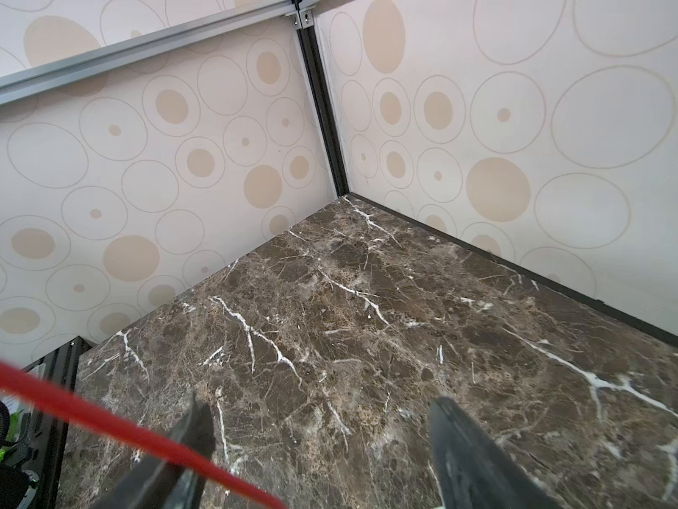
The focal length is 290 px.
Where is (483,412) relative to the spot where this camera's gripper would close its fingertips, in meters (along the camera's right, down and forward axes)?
(0.169, 0.118, 0.241)

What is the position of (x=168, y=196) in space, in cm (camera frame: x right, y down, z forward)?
(-37.7, -12.0, 60.5)

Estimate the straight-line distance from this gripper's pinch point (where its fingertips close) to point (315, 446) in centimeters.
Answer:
30.1

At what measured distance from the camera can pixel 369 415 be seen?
0.358 meters

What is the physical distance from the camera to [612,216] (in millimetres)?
371

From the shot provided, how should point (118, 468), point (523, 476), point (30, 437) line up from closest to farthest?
point (523, 476) → point (118, 468) → point (30, 437)

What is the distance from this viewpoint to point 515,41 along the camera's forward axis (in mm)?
359

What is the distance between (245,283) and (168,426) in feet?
0.888

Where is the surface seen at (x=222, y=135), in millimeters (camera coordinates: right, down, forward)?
(-263, -249, 623)

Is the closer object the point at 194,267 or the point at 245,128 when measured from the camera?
the point at 245,128

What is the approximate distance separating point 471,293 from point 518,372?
127 mm

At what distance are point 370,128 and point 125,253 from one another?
0.600 m

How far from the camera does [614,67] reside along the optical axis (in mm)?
305

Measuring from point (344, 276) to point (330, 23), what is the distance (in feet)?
1.606

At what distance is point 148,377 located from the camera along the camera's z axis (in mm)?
478

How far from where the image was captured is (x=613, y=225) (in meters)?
0.375

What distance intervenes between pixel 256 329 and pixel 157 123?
1.411 feet

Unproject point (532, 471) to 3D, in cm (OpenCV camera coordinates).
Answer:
(18.6, 19.6, 29.0)

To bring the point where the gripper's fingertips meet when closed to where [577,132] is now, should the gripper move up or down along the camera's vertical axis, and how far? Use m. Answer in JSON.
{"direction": "up", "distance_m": 0.186}

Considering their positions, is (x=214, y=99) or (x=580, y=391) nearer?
(x=580, y=391)

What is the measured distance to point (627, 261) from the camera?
382mm

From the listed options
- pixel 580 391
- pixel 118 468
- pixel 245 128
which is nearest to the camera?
pixel 580 391

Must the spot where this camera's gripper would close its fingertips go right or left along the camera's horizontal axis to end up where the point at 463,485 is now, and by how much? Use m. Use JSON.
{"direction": "right", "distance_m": 0.039}

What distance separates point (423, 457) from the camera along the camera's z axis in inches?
12.41

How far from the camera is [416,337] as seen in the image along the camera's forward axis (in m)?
0.423

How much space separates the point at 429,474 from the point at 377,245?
375mm

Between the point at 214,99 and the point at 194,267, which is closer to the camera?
the point at 214,99
